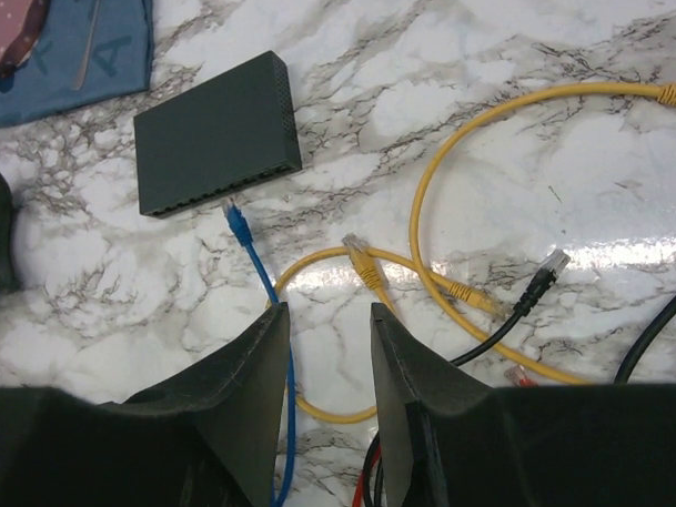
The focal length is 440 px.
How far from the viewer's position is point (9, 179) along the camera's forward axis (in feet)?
1.754

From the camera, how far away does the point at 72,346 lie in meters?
0.450

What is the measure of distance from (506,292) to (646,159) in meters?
0.115

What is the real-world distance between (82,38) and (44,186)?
6.86 inches

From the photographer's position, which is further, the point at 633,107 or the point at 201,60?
the point at 201,60

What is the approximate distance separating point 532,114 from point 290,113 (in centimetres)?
18.6

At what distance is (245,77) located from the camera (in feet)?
1.195

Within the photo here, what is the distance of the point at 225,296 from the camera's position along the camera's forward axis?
0.375 metres

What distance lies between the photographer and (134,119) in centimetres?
41.5

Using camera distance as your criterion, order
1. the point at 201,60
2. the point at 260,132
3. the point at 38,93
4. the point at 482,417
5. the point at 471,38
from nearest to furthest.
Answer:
the point at 482,417, the point at 471,38, the point at 260,132, the point at 201,60, the point at 38,93

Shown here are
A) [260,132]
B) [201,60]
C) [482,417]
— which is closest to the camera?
[482,417]

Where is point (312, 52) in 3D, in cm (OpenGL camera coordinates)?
(-2.2, 17.1, -37.1)

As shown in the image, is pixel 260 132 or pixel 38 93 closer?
pixel 260 132

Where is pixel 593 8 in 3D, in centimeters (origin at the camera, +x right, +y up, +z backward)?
(16.8, 16.1, -28.1)

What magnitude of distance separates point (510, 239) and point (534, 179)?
1.67 inches

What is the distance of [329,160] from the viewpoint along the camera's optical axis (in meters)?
0.350

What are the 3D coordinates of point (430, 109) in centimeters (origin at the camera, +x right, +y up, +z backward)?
(6.8, 10.6, -32.0)

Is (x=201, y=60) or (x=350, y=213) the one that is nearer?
(x=350, y=213)

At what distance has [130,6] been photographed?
0.466 m

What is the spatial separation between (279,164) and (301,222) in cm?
4.9

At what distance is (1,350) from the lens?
19.65 inches

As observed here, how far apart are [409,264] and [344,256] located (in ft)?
0.171

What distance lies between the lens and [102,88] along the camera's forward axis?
1.520 feet
